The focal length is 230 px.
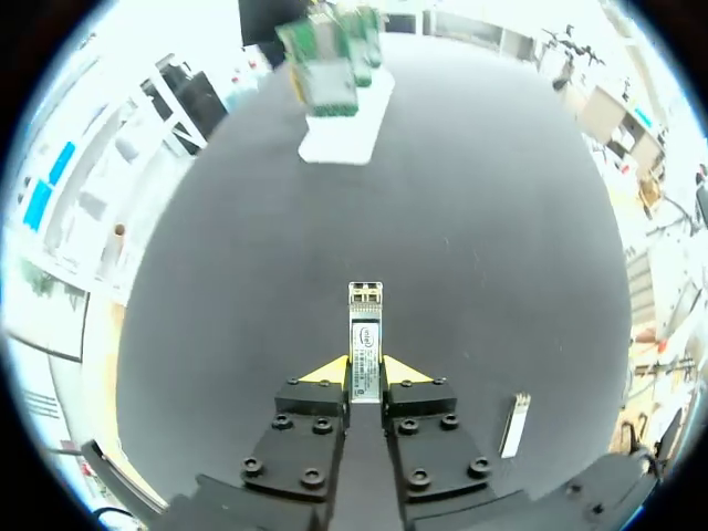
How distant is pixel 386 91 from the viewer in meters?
0.281

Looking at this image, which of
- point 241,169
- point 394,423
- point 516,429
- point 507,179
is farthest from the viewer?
point 241,169

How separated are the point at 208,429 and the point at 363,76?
16.81 inches

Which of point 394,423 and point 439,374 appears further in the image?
point 439,374

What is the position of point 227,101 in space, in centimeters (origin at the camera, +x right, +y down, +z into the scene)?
(-106.6, -131.2, 120.3)

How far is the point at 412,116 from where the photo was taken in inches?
10.03

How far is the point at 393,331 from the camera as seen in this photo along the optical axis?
17.0 centimetres

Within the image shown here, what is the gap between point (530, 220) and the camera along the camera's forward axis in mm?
191

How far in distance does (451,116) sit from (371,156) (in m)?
0.143

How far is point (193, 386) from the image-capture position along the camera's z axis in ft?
0.527

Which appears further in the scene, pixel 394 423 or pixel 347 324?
pixel 347 324

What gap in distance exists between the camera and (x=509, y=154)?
0.735 feet

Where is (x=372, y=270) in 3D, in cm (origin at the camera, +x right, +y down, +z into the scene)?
(0.6, 0.0, 18.8)

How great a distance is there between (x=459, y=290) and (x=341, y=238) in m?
0.109

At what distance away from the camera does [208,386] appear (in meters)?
0.161

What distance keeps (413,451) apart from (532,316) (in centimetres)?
17.0

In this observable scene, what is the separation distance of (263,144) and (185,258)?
0.593ft

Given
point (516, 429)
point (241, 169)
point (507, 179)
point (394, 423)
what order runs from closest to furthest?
point (394, 423) < point (516, 429) < point (507, 179) < point (241, 169)

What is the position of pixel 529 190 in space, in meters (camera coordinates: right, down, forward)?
(0.186, -0.090, 0.204)

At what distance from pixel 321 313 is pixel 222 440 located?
0.161m

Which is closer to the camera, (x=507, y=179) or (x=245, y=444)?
(x=245, y=444)

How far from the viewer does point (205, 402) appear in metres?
0.155

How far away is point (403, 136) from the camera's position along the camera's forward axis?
0.789 ft
